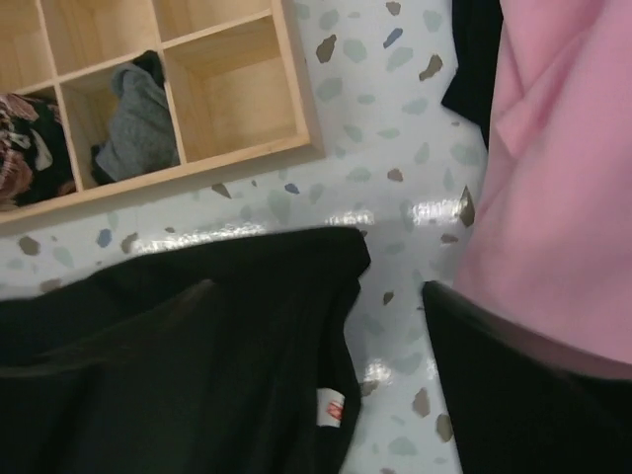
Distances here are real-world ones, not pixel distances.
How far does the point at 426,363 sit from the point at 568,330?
10.5 cm

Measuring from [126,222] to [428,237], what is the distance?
22.8 cm

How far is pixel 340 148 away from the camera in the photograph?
27.2 centimetres

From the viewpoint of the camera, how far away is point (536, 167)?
199 mm

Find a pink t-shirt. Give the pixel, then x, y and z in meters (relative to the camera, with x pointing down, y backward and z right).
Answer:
(553, 177), at (-0.033, -0.195, 0.116)

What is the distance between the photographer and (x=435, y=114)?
0.260m

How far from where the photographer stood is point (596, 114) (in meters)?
0.181

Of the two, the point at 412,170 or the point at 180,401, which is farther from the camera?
the point at 412,170

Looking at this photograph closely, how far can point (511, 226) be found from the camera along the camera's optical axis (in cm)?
20.7

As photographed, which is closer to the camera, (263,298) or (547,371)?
(547,371)

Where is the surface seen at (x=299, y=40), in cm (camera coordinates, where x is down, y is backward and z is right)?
(-13.8, -26.4, -1.7)

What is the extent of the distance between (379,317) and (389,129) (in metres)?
0.130

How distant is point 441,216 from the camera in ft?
0.863

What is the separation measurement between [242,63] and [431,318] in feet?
0.727

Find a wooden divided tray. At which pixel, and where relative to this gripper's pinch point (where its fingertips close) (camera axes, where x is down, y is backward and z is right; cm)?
(296,99), offset (-10.0, -7.2, -1.4)

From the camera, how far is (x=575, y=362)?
7.2 cm

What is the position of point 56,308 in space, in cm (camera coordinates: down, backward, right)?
(5.2, -30.2, -21.0)

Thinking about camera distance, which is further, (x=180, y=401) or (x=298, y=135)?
(x=298, y=135)

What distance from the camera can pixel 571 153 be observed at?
0.189 metres
